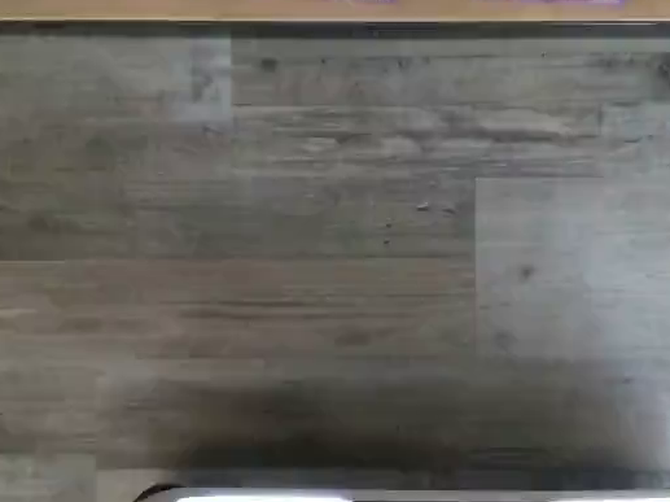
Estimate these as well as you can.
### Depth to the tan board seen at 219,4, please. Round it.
That's 73 cm.

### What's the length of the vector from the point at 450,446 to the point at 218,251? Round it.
Close to 31 cm.

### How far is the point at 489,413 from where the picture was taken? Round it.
Roughly 79 cm from the viewpoint.

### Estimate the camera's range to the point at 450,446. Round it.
The depth is 79 cm.

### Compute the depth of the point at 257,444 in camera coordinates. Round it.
It's roughly 80 cm from the lens.

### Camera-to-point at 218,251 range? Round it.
80 cm, roughly.

